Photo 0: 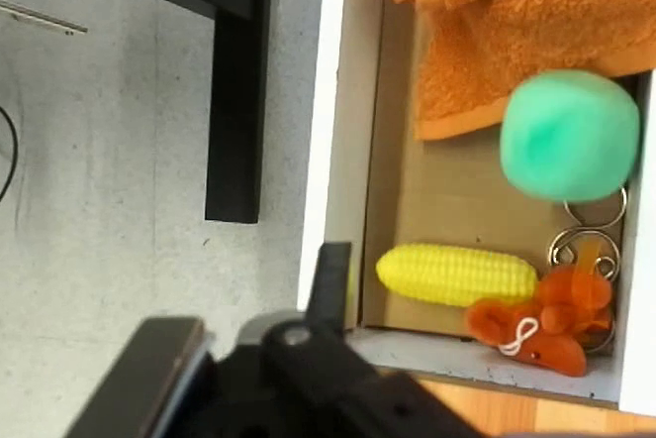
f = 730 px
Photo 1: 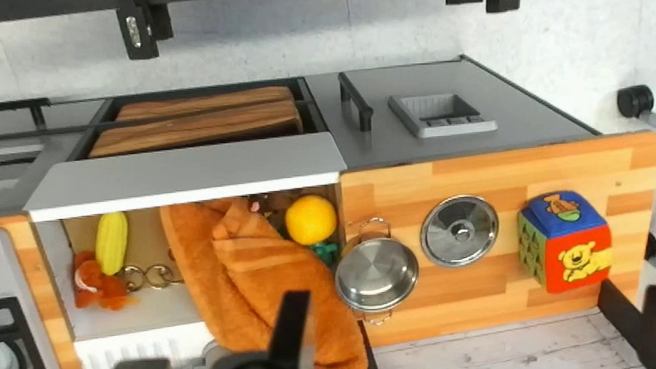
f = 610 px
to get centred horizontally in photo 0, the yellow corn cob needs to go left.
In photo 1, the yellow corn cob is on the left.
